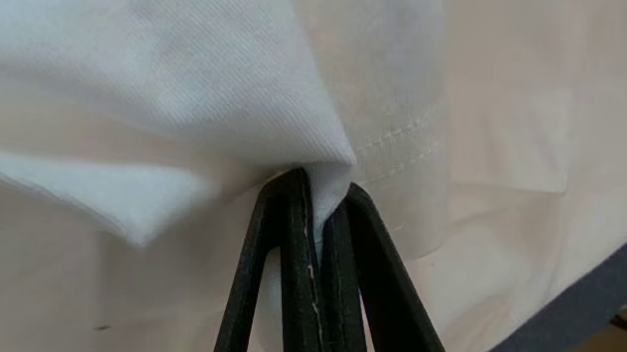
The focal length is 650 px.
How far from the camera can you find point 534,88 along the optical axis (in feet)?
0.60

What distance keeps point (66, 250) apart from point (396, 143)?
0.240 ft

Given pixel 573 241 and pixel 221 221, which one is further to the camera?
pixel 573 241

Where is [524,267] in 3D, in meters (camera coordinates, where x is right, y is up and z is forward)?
(0.059, -0.026, 0.187)

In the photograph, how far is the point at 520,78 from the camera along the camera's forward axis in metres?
0.18

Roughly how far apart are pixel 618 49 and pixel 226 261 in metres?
0.14

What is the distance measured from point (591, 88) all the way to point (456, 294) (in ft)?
0.25

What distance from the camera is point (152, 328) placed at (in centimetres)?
13.3

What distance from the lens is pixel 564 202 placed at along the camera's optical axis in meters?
0.20

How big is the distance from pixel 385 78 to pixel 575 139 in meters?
0.08

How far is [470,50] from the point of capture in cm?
16.6

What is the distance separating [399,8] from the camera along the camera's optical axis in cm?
13.8

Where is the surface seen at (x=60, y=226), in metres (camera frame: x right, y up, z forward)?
(-0.050, -0.010, 0.124)

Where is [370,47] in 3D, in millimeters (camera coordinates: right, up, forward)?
(11, 26, 138)

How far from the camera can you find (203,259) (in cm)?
13.1

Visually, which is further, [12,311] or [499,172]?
[499,172]

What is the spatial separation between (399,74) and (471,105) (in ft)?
0.12

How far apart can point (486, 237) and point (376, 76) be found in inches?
2.57

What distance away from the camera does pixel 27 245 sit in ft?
0.41

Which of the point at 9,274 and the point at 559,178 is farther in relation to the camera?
the point at 559,178

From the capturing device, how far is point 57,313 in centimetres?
12.8
